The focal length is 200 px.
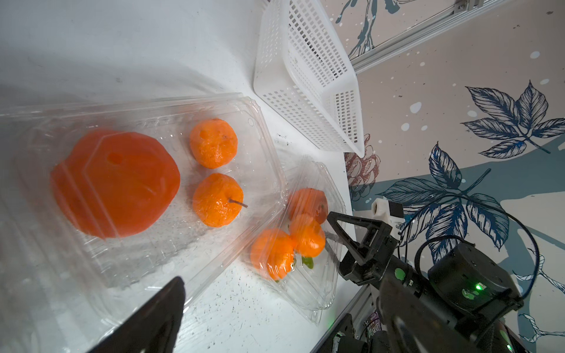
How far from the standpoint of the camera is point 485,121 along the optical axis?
20.32 inches

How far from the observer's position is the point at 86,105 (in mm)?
179

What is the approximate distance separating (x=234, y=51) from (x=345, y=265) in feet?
1.356

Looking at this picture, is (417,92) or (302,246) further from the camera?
(417,92)

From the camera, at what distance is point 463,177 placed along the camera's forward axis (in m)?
0.535

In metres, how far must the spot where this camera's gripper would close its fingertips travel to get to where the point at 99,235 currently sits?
0.137

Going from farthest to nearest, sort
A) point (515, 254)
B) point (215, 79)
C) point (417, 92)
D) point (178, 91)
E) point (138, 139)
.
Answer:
point (417, 92)
point (515, 254)
point (215, 79)
point (178, 91)
point (138, 139)

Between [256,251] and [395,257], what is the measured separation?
215 millimetres

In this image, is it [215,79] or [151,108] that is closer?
[151,108]

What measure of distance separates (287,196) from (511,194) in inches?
21.58

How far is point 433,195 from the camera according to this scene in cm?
57.7

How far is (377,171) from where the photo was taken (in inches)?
27.05

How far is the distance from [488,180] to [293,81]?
1.875ft

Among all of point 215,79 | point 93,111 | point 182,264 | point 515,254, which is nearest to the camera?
point 93,111

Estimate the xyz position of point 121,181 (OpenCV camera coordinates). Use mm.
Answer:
(-112, 6, 138)

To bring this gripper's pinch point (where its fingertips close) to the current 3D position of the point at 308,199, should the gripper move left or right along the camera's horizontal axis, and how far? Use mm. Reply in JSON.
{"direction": "right", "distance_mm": 49}

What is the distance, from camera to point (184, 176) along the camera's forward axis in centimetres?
24.0

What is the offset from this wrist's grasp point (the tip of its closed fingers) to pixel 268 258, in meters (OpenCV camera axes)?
(-0.018, 0.061, 0.178)

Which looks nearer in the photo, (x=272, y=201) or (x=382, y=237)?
(x=382, y=237)

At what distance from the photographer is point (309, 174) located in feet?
1.588

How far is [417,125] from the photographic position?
2.026 ft

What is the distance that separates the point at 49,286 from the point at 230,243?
0.164 m

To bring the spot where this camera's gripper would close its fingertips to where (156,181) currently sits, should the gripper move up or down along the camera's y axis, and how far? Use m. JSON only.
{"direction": "up", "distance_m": 0.044}

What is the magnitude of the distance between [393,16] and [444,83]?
24.3cm

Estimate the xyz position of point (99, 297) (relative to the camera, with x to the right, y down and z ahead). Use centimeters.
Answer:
(-15.2, 9.8, 16.5)

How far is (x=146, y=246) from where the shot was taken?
19.7cm

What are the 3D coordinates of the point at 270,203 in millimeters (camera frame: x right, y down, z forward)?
(-19, 52, 354)
